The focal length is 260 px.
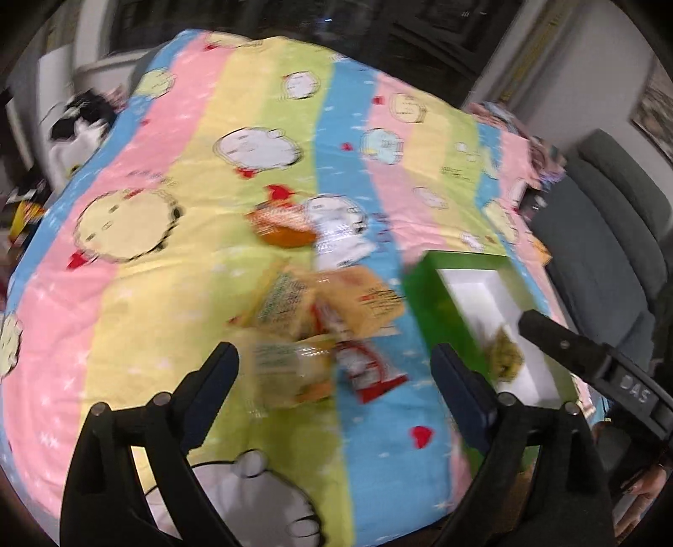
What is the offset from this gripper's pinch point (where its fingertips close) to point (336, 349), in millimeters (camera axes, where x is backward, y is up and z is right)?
(-99, -33, 0)

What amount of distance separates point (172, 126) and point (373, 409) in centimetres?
56.0

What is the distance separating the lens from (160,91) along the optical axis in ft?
1.09

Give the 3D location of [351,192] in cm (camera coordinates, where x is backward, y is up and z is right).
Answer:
(-42.9, 14.2, 2.6)

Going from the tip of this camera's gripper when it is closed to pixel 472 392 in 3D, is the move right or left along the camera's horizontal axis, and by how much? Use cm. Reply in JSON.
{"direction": "right", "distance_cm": 4.6}

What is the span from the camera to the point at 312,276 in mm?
262

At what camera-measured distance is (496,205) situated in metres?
0.67

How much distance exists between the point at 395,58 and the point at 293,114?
958 mm

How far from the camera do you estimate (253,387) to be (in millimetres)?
196

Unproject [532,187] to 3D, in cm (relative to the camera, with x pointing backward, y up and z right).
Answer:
(-65.4, 29.8, 66.5)

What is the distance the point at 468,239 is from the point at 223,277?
0.46 metres

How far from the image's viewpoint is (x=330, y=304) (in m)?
0.25

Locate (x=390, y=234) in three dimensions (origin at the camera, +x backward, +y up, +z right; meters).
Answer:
(-0.394, 0.064, 0.084)

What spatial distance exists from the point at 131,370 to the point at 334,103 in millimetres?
603

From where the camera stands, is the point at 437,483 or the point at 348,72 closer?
the point at 437,483

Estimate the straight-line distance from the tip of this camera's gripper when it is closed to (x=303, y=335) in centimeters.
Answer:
11.0

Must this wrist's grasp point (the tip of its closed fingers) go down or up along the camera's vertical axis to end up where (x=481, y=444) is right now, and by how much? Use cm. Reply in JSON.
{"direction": "down", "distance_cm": 1.9}

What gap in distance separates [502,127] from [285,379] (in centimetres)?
96.1

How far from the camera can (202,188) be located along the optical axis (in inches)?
12.36

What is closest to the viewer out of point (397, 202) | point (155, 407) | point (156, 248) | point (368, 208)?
point (155, 407)

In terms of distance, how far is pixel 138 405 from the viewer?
14.4cm

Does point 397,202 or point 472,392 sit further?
point 397,202

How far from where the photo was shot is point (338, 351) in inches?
8.93

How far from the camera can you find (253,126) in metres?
0.45

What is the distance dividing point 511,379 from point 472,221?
0.41 m

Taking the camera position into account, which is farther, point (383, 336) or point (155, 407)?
point (383, 336)

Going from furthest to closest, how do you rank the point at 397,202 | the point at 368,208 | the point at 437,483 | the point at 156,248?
the point at 397,202, the point at 368,208, the point at 156,248, the point at 437,483
